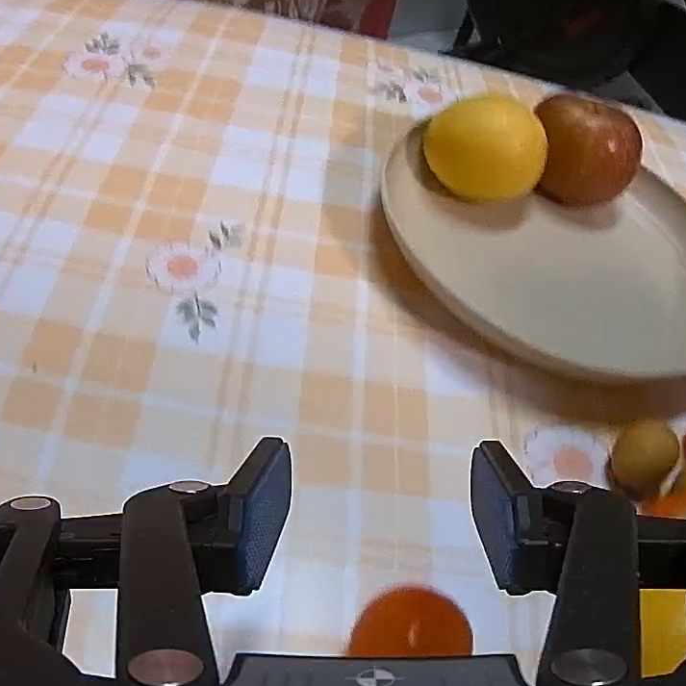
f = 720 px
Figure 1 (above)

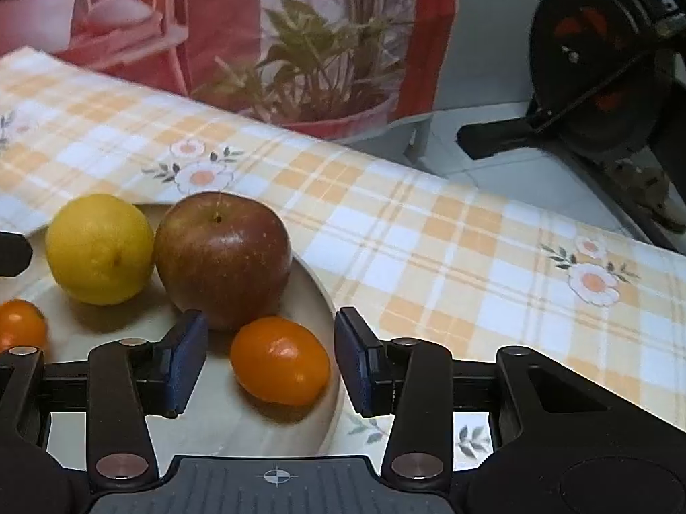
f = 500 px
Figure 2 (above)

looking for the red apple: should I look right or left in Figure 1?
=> right
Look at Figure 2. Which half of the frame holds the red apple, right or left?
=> left
